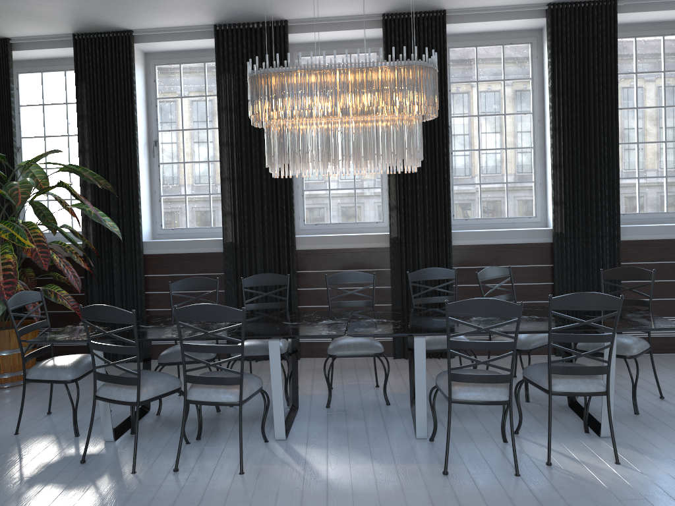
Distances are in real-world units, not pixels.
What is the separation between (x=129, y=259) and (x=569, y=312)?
13.5 feet

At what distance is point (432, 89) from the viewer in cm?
373

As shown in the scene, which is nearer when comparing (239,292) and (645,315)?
(645,315)

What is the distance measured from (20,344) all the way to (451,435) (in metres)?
2.91

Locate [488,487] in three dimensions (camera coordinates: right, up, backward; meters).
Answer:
(0.77, -1.32, -2.98)

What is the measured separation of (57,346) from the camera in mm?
6020

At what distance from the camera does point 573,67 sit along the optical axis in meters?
5.41

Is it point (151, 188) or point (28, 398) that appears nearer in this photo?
point (28, 398)

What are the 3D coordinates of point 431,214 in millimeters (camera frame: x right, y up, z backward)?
(898, 145, -5582)

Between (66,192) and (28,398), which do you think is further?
(66,192)

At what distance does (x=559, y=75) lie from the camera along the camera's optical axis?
5.43 m

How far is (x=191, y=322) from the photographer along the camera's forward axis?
4.10 meters

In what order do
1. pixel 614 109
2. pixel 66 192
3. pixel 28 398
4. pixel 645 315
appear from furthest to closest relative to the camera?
pixel 66 192
pixel 614 109
pixel 28 398
pixel 645 315

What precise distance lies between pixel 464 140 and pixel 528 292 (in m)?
1.64

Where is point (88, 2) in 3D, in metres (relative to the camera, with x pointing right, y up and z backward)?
(-2.14, 1.95, -5.00)

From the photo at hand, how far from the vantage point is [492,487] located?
2.98 metres

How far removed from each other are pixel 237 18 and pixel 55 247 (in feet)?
9.73

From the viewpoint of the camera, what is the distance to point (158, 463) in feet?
11.2

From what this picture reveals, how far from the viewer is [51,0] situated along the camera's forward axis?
4930 mm

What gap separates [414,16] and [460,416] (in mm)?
3636

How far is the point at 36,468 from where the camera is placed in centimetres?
341

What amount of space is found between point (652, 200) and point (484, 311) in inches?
145

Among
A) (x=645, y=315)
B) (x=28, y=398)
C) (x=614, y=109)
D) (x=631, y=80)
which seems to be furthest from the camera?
(x=631, y=80)
